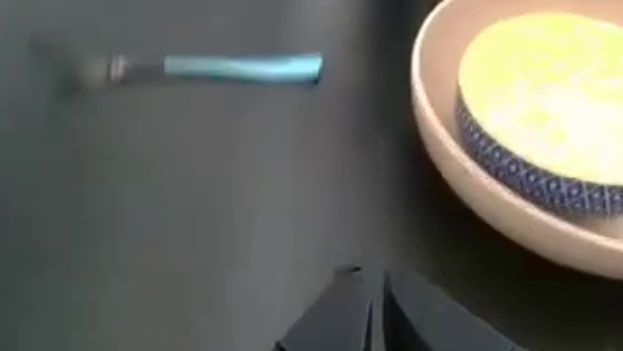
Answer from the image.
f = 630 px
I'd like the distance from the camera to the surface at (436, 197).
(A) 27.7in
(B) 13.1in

B

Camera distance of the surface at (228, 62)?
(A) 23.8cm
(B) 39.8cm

B

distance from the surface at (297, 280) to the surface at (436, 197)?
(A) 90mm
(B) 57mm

A

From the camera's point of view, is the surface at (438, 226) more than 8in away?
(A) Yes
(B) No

A

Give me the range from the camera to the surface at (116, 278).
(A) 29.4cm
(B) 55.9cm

A

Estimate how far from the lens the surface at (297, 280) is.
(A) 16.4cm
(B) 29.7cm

B

